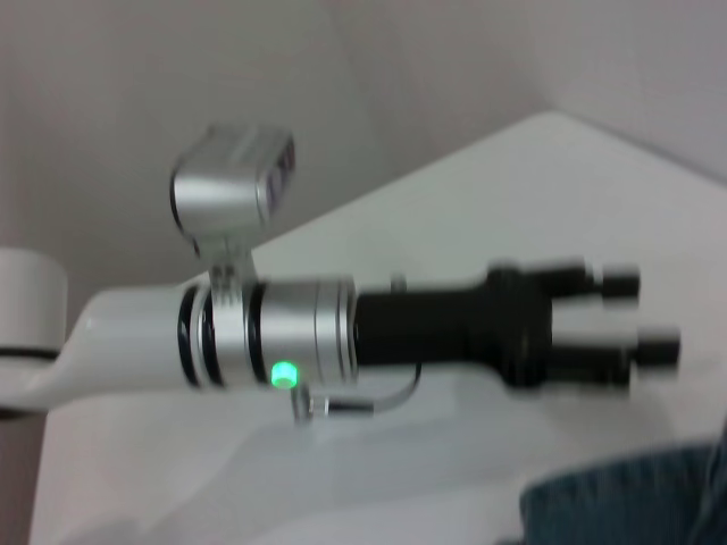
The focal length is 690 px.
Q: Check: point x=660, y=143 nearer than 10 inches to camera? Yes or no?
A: No
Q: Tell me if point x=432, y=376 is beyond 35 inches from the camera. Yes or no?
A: No
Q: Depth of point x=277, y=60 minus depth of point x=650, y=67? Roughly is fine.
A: About 32 inches
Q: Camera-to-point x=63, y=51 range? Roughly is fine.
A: About 46 inches
